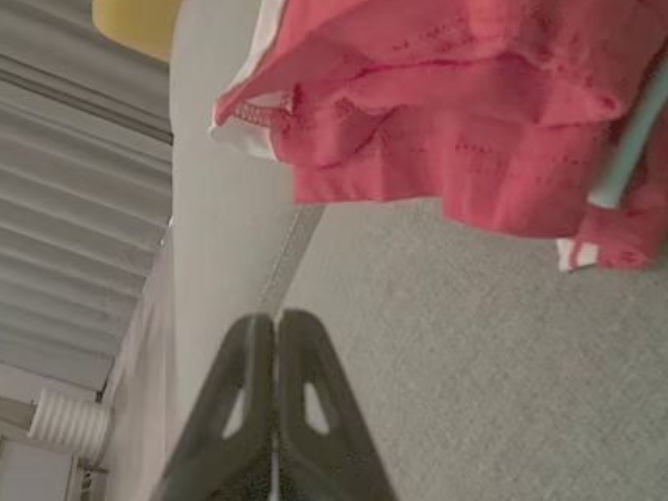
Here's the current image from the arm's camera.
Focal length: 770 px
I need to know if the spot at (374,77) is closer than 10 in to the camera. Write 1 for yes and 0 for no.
1

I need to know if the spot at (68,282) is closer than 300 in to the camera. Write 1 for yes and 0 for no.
1

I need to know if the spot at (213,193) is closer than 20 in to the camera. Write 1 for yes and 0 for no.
0

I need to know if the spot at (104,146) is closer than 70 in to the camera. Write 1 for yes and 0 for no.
0

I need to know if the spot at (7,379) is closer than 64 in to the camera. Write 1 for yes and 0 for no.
0

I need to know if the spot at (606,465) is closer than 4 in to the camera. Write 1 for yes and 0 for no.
0

